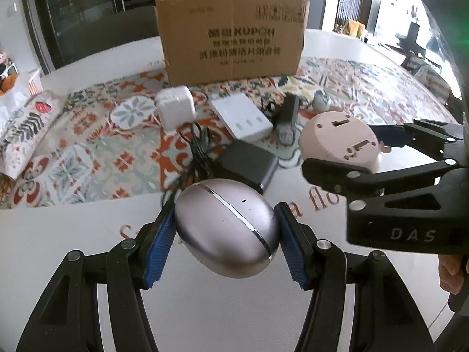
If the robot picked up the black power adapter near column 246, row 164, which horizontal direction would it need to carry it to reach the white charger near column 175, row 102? Left.
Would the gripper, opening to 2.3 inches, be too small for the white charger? Nope.
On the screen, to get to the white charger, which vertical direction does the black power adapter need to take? Up.
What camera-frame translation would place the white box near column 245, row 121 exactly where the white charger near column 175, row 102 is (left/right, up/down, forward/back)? Left by 3.2 inches, up by 0.9 inches and back by 0.4 inches.
